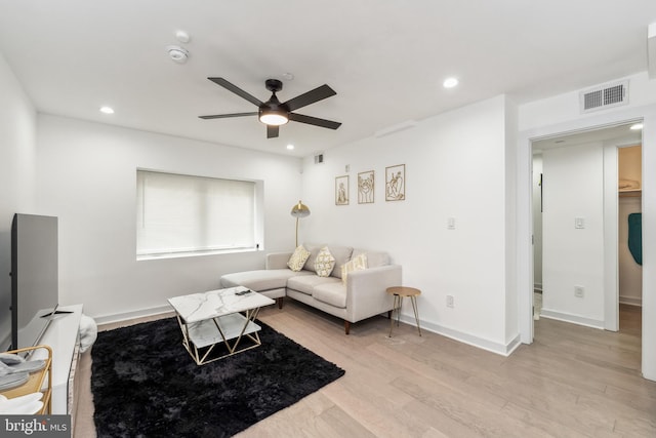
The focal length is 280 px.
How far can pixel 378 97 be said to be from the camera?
2871 millimetres

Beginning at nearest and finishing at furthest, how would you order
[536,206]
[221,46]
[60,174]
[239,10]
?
[239,10] < [221,46] < [60,174] < [536,206]

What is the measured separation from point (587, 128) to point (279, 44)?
2859 millimetres

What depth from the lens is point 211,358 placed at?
2.66 m

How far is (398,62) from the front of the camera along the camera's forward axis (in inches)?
87.4

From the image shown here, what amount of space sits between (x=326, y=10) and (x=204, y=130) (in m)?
2.77

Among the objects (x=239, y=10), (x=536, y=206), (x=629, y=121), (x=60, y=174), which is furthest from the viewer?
(x=536, y=206)

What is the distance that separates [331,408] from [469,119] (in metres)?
3.00

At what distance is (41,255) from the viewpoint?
210 cm

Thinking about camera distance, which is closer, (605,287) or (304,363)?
(304,363)

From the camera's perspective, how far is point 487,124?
9.47 feet

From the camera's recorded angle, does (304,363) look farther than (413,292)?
No

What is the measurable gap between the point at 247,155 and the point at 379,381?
3.91 metres

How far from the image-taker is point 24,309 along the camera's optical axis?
1.76 metres

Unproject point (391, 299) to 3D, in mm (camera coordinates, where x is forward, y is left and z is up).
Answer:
(3510, -781, -991)

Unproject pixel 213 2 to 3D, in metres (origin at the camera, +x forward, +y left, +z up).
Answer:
(1.61, 0.65, 1.23)

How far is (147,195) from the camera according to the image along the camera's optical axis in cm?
411

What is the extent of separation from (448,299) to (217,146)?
396 centimetres

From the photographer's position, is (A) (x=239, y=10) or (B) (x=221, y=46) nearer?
(A) (x=239, y=10)

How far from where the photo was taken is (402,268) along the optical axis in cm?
368

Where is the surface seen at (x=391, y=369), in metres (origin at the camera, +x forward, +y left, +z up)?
(2.48, -0.55, -1.32)

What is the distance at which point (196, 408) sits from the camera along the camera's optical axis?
1.96 metres

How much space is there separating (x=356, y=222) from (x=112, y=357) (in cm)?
325
